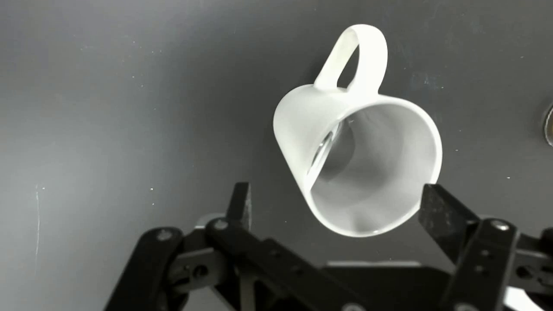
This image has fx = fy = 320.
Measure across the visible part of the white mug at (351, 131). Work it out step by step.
Physical span ~ 12.5 cm
Edge pixels: (318, 74), (404, 221)
Span in the image = sqrt((404 - 318)**2 + (221 - 74)**2) = 170 px
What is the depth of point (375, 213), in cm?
20.8
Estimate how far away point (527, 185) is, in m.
0.390
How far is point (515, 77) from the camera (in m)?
0.333
